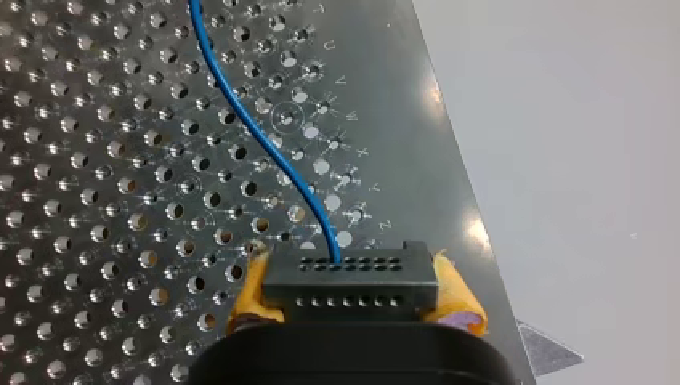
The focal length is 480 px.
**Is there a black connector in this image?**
yep

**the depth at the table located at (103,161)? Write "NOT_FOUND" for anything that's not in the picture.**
25.4 cm

